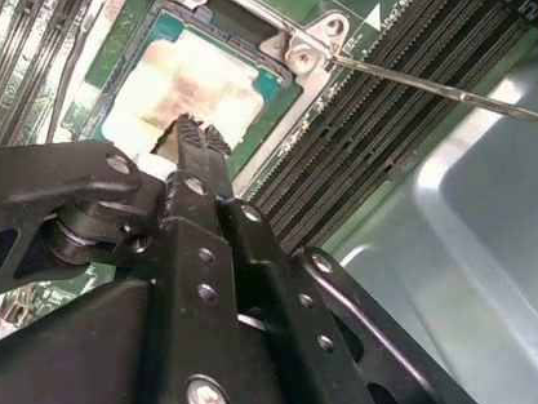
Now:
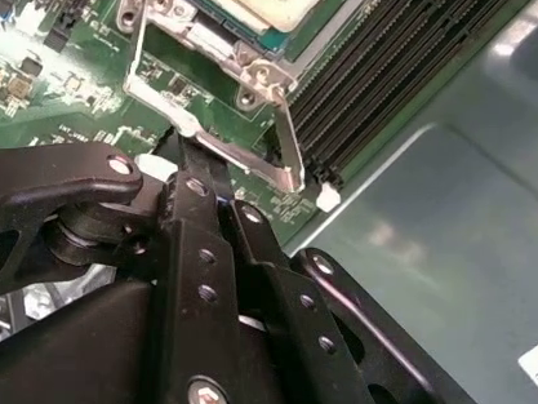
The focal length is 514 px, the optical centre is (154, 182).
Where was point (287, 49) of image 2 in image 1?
hidden
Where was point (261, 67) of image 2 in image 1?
hidden
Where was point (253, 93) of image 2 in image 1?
hidden
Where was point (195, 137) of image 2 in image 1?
hidden
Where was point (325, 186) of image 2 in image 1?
hidden
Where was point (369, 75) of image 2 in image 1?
[296, 204]
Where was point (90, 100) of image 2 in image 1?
hidden
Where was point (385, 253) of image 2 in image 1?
hidden
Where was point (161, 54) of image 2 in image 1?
hidden
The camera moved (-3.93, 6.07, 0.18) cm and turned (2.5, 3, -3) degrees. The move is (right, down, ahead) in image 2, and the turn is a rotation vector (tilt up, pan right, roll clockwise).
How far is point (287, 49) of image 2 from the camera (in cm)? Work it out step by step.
Same point in image 1: hidden, so can't triangulate
Estimated depth ~ 19.1 cm
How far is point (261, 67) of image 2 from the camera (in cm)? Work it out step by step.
Same point in image 1: hidden, so can't triangulate
Estimated depth ~ 19.0 cm
